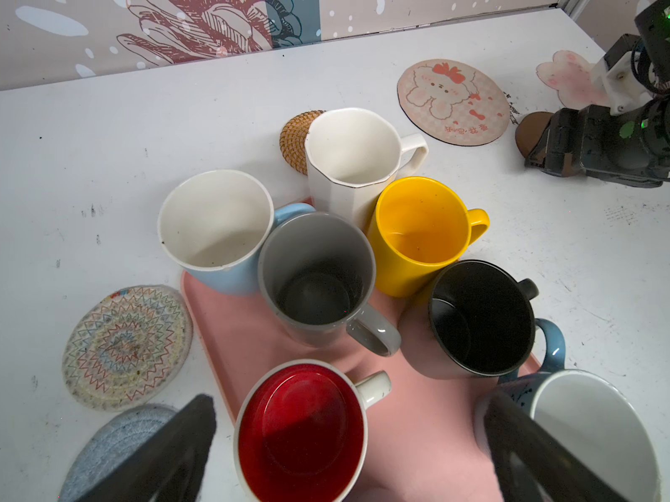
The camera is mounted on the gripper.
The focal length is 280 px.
Operator: Tell me how far into the scene the spot at pixel (x=33, y=184) sits, measured from the camera. Roughly is fine. Use a full sentence.
Robot: From the lens, the spot at pixel (x=33, y=184) is about 338 mm away.
Operator: In this picture, how far from the camera is the spot at pixel (x=457, y=416)? Roughly is fine. Use a full sentence.
Robot: The camera is separated from the spot at pixel (x=457, y=416) by 265 mm.
Operator: camera to the spot at pixel (x=158, y=390) distance pls
Roughly is fine. Use a full sentence.
Robot: From where the picture was taken, the spot at pixel (x=158, y=390) is about 264 mm away.
Operator: which is deeper the spot at pixel (x=528, y=65) or the spot at pixel (x=514, y=423)
Use a full sentence.
Robot: Between the spot at pixel (x=514, y=423) and the spot at pixel (x=528, y=65), the one that lies farther from the camera is the spot at pixel (x=528, y=65).
Operator: Measure how far the spot at pixel (x=33, y=184) and the spot at pixel (x=158, y=390) are from each other. Roughly is fine. Use a full sentence.
Robot: The spot at pixel (x=33, y=184) and the spot at pixel (x=158, y=390) sit about 275 mm from each other.
Operator: Tell me the distance from the camera to the spot at pixel (x=213, y=193). Roughly is fine. Use a full sentence.
Robot: The camera sees the spot at pixel (x=213, y=193) at a depth of 246 mm.
